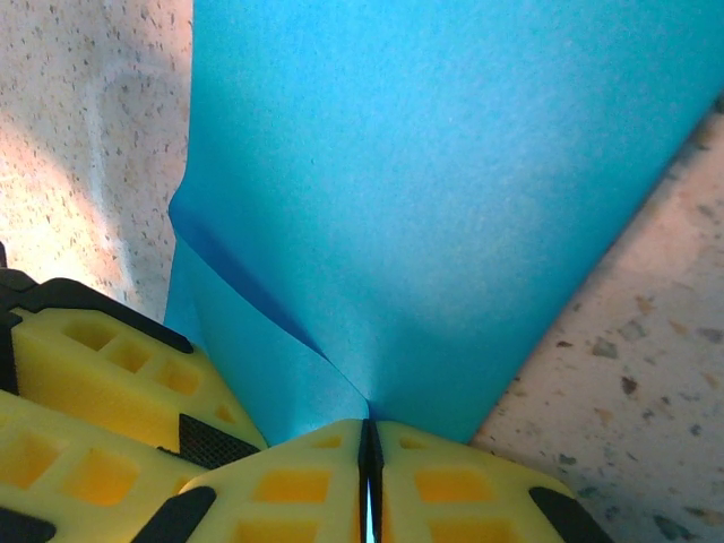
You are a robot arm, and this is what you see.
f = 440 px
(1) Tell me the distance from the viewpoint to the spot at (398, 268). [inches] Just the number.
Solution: 3.1
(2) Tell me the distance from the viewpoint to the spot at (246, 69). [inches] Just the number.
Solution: 3.5
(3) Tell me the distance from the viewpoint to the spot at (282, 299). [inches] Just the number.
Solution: 4.0
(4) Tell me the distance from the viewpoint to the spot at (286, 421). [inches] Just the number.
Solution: 4.3
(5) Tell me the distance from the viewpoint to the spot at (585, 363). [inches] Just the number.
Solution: 2.5
